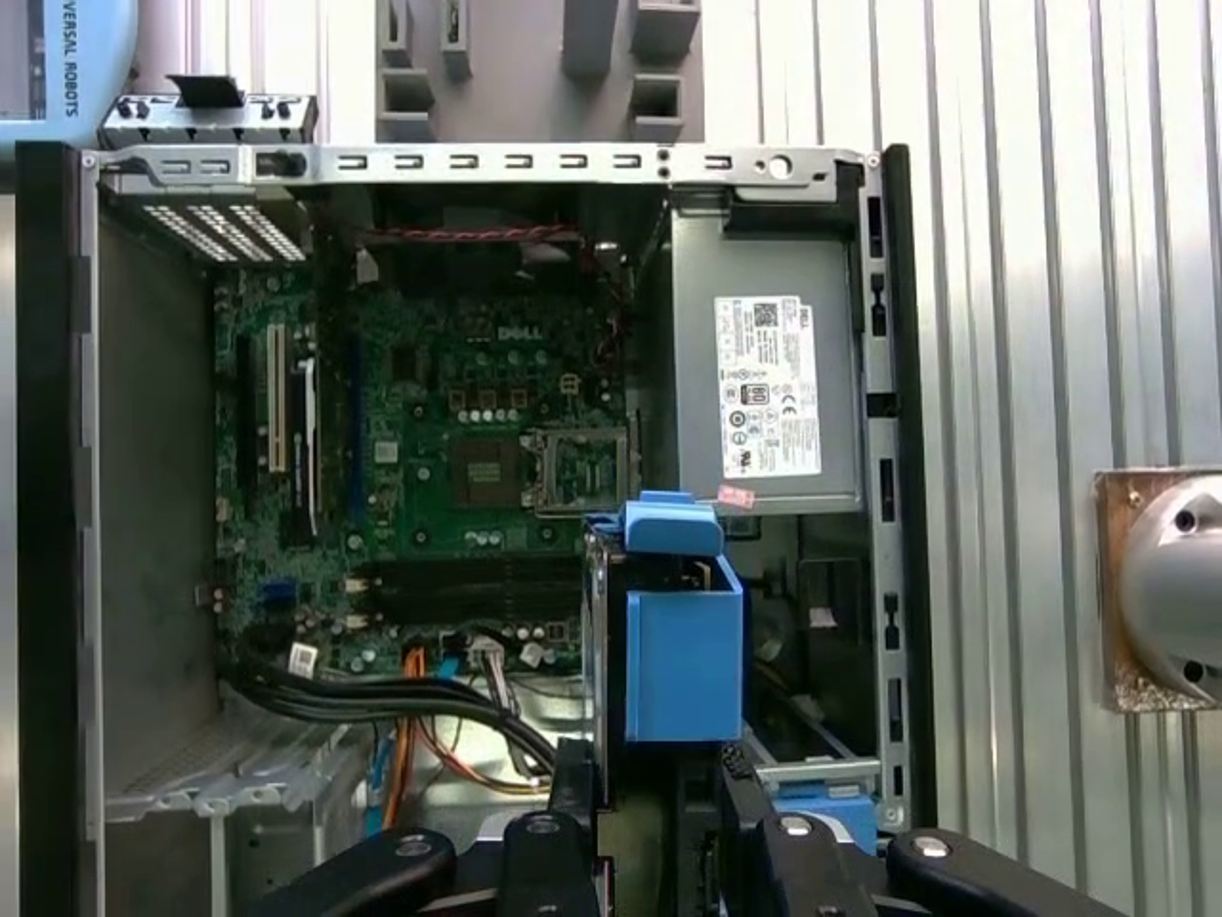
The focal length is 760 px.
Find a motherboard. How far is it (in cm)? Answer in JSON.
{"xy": [417, 447], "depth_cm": 45.0}
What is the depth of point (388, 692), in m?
0.378
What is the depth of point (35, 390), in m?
0.286
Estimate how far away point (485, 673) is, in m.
0.413
